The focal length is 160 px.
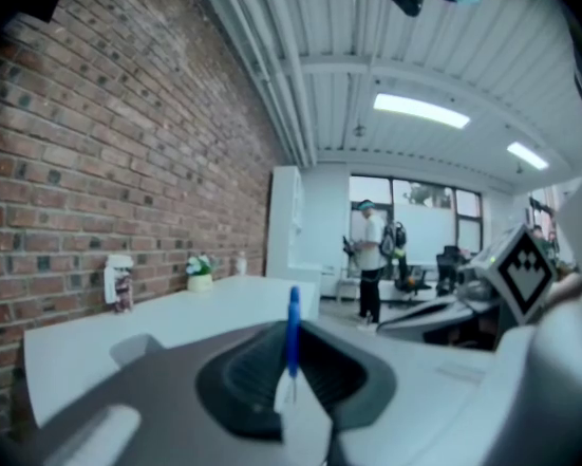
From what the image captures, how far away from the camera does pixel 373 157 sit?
2736 millimetres

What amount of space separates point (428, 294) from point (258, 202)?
3.33 m

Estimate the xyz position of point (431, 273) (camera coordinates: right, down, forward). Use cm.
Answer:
(300.6, 81.7, 269.3)

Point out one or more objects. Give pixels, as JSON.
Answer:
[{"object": "blue-handled scissors", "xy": [293, 325]}]

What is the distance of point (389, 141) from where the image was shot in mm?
2326

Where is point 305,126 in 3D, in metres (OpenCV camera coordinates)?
(0.184, -1.324, 1.777)

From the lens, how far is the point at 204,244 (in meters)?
0.84

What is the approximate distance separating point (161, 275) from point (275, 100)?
5.878 feet

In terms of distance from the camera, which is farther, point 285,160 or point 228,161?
point 285,160

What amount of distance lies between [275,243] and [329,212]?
1.45 m

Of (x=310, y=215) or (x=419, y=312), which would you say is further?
(x=310, y=215)

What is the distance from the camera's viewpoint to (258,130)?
1.40 meters

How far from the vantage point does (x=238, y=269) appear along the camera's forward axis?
3.616ft

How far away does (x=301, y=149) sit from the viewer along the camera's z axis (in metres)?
2.25

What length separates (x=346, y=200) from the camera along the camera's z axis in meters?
2.76

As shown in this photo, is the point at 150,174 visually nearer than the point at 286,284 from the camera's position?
Yes

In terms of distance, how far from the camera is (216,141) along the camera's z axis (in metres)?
0.85

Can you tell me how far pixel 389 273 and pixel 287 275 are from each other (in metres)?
2.37
